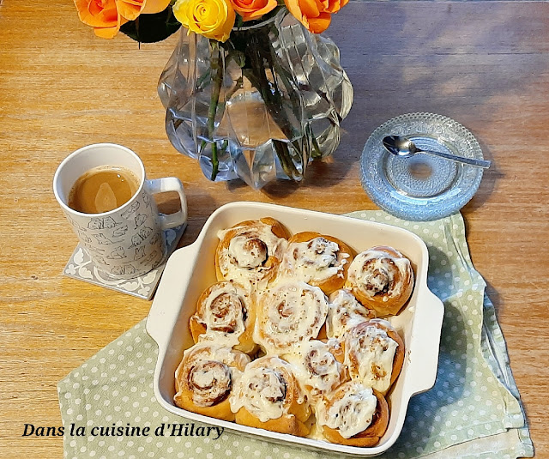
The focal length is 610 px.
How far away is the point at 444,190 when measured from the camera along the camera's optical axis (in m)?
0.83

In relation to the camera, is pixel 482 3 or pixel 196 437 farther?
pixel 482 3

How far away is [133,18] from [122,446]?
1.49 ft

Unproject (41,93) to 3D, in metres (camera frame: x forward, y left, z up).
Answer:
(0.96, 0.37, 0.21)

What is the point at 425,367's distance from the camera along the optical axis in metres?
0.61

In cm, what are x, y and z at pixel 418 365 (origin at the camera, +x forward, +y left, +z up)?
(62, -15, -14)

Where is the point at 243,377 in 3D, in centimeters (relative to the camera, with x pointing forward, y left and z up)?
(64, 3, -16)

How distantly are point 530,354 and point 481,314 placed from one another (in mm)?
74

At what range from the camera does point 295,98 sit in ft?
2.38

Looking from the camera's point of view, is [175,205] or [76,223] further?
[175,205]

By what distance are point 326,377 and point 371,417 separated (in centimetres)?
6

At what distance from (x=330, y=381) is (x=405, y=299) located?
0.42 feet

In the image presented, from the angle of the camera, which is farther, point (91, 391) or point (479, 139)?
point (479, 139)

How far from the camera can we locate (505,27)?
3.20ft

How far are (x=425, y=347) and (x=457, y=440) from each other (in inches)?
4.5

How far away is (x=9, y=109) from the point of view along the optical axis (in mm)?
953

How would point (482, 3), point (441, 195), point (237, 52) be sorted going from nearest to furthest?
point (237, 52) → point (441, 195) → point (482, 3)

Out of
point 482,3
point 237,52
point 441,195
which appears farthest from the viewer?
point 482,3

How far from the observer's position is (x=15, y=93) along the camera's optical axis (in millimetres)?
966

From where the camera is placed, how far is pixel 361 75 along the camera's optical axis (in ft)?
3.10

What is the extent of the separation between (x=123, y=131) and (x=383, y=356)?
20.8 inches

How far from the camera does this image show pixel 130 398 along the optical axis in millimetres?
708

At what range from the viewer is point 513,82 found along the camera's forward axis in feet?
3.03
